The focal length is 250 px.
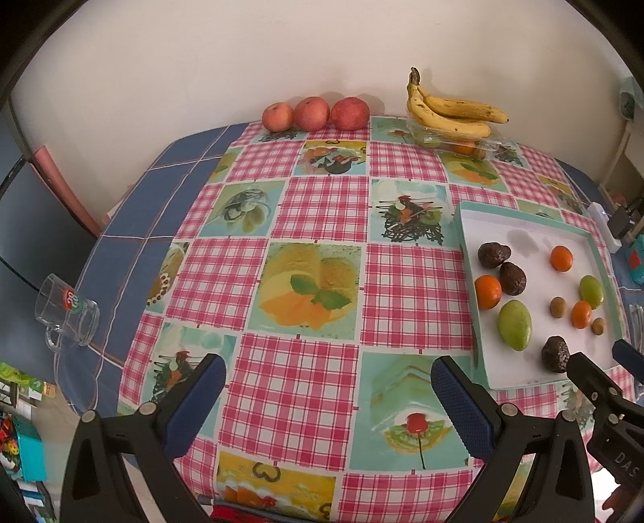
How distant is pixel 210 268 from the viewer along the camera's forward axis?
0.294 meters

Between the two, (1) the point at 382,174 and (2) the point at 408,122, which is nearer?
(1) the point at 382,174

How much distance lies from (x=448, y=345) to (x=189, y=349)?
278mm

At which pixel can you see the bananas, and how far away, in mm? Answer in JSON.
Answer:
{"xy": [451, 109], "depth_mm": 318}

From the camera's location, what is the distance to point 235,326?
0.253m

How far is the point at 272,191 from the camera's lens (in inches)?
13.83

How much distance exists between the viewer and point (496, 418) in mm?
57

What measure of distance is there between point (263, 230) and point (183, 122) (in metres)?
0.533

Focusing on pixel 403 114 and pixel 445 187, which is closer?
pixel 445 187

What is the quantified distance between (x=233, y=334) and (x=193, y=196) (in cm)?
28.1

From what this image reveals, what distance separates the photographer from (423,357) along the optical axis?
21.8 cm

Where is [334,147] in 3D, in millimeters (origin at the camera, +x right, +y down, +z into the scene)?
(14, -238, 388)

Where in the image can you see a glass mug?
(67, 312)

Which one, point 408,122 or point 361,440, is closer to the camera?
point 361,440

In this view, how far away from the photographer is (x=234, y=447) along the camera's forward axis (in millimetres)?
185

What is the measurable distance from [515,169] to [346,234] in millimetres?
389

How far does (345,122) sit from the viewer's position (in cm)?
40.2

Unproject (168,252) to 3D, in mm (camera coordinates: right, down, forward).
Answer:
(-241, -47, 319)

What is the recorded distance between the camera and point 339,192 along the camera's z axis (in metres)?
0.333
